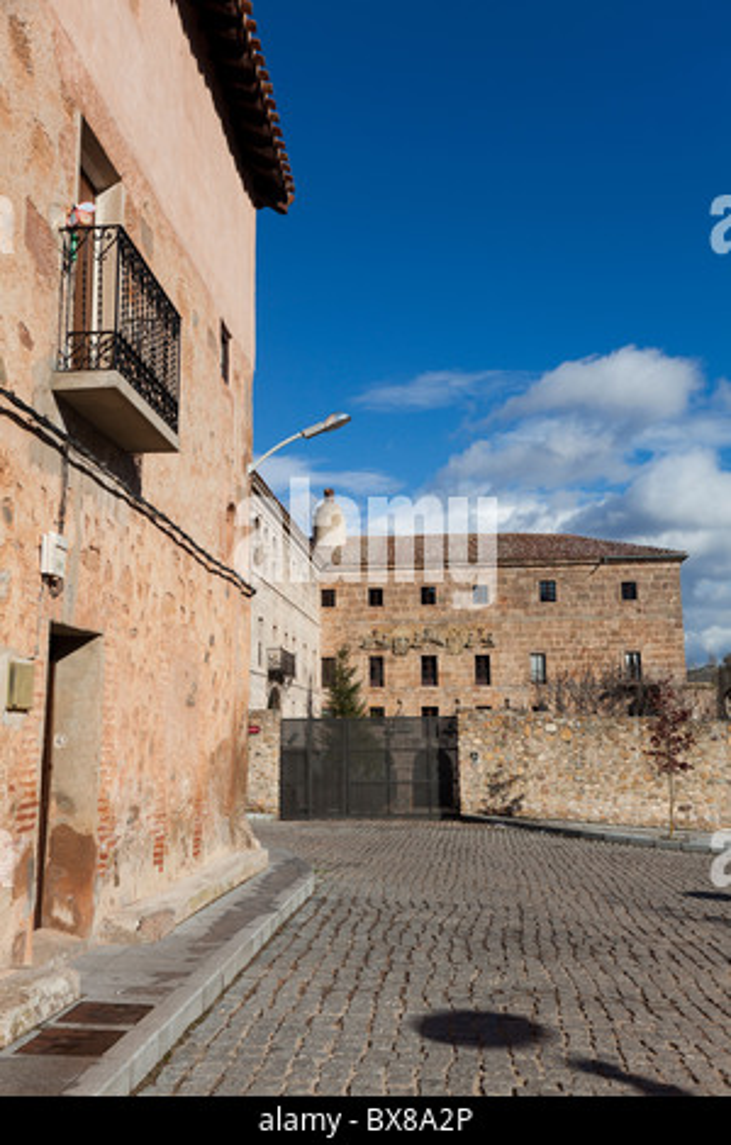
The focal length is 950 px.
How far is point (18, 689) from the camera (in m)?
5.398
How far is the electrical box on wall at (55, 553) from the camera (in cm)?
588.3
